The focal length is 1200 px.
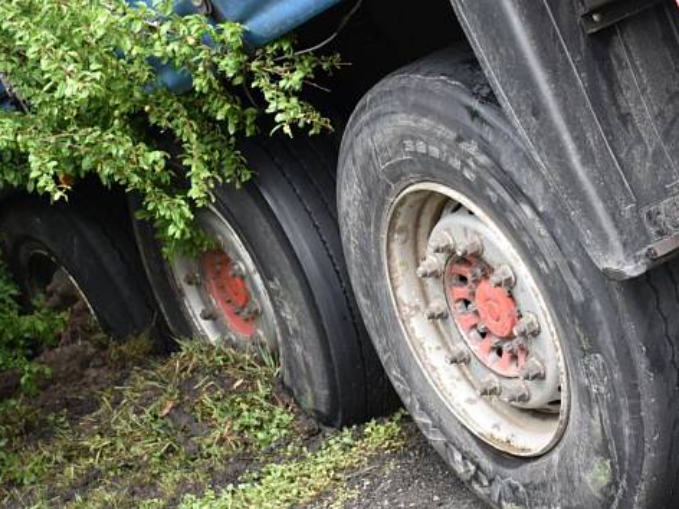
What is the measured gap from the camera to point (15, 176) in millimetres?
3814

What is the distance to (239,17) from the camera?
3146 millimetres

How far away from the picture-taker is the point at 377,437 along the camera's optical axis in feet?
12.6

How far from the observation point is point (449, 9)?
318cm

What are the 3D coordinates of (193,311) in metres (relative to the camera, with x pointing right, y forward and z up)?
(-0.57, 4.68, -0.22)

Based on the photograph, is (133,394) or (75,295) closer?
(133,394)

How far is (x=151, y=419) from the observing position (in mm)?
4343

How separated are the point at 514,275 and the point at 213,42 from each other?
1059 mm

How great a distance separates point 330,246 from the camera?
12.4 ft

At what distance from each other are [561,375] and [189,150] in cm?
138

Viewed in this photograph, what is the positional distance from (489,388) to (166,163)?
1443mm

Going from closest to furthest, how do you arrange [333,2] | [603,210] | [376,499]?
[603,210] → [333,2] → [376,499]

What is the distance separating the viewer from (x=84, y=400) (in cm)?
475

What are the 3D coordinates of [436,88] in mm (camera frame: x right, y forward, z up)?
(229, 2827, 393)

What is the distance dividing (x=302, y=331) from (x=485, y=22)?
167cm

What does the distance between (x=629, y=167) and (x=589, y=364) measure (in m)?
0.48

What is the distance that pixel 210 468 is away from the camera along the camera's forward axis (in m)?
4.00

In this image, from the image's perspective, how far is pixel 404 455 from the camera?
12.2 ft

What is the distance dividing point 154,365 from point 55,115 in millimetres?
1534

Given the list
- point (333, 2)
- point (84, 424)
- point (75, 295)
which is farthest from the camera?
point (75, 295)

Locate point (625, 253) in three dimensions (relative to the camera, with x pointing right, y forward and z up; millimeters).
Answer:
(560, 2347, 1)

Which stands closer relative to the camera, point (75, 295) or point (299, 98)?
point (299, 98)

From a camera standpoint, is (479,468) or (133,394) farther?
(133,394)
